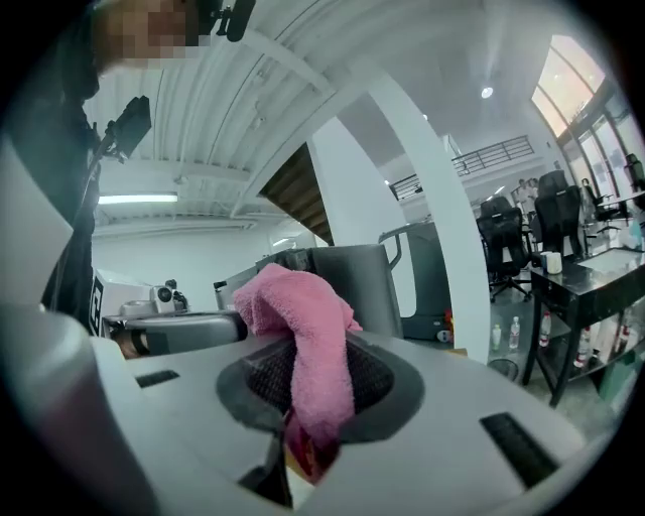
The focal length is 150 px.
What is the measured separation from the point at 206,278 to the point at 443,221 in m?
3.838

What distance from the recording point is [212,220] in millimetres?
2786

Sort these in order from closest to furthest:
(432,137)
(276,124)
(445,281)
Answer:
(432,137)
(445,281)
(276,124)

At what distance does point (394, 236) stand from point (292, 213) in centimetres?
224.7

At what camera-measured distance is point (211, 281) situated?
9.438ft

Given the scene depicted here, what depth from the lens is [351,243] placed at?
61.04 inches

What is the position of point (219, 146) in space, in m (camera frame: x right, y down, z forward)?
(-1.308, -1.425, 1.510)

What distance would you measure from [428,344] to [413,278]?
62.0 centimetres

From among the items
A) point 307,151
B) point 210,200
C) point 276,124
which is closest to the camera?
point 276,124

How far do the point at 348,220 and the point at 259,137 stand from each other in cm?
158.3

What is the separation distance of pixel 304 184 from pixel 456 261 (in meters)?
2.442

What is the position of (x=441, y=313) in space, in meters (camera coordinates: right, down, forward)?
(1.033, 0.490, 1.039)

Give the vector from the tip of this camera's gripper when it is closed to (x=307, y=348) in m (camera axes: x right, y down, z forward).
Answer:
(0.001, -0.004, -0.033)

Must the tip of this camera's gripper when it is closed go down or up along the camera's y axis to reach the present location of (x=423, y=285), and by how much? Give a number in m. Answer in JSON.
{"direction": "down", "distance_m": 0.206}

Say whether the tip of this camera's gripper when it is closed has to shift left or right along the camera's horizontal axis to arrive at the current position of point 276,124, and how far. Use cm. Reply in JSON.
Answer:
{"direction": "left", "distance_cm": 52.0}

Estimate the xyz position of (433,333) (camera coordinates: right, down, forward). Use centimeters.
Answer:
(100.8, 68.2, 107.6)

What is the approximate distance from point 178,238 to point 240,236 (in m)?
1.435

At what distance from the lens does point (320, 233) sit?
350.7 cm

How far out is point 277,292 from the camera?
0.288ft

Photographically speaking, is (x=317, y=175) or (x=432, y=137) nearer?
(x=432, y=137)

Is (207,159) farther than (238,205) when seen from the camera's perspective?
No

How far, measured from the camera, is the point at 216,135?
133.0 cm

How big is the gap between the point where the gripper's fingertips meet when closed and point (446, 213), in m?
0.945

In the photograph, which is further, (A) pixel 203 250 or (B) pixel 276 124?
(A) pixel 203 250

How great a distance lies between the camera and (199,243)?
2.823 metres

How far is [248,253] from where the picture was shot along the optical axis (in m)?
3.648

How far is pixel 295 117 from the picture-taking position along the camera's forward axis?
1328 mm
